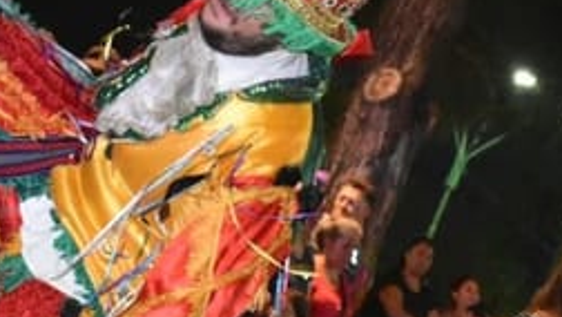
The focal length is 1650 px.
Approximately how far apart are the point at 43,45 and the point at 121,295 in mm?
570

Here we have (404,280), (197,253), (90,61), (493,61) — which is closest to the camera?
(197,253)

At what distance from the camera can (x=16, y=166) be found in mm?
3354

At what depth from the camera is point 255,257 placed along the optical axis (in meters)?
3.32

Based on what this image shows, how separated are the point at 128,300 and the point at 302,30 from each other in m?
0.65

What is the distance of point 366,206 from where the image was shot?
314 inches

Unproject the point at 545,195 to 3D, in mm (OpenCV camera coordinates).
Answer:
(3926, 545, 24424)

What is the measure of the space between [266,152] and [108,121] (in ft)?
1.11

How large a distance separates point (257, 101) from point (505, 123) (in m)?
20.1

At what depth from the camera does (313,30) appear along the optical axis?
3.37 metres

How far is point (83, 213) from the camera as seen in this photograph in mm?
3338

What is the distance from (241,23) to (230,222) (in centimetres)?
41

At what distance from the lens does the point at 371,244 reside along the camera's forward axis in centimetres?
1014

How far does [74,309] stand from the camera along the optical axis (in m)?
3.28

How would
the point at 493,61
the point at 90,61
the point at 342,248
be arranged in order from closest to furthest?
the point at 90,61
the point at 342,248
the point at 493,61

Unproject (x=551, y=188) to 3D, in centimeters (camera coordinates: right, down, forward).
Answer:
(404, 45, 2450)

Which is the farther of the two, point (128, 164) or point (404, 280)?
point (404, 280)

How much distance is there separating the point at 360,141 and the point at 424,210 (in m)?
13.7

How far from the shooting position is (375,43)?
1029 centimetres

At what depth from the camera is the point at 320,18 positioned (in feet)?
11.1

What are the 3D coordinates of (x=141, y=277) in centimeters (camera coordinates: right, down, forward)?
(-28, 24, 327)

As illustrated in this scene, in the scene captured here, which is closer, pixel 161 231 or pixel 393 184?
pixel 161 231

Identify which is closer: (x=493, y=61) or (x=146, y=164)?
(x=146, y=164)
